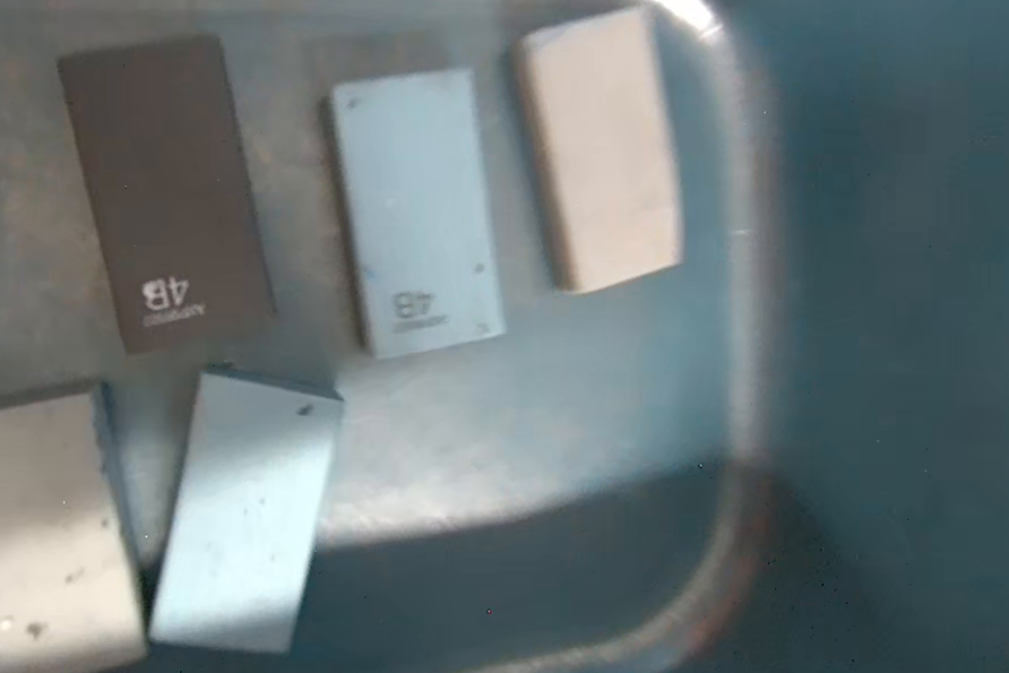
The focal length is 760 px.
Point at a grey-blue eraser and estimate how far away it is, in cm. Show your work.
Position in the image: (405, 123)
Endpoints: (349, 222), (486, 203)
Size in pixels = √((486 − 349)² + (222 − 203)²) = 138 px
Real size ≈ 2.4 cm
Distance from the camera = focal length × real size ÷ size in pixels = 760 × 2.4 ÷ 138 = 13.2 cm
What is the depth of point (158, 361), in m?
0.133
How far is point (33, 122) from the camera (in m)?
0.122
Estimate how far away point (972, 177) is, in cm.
11.9
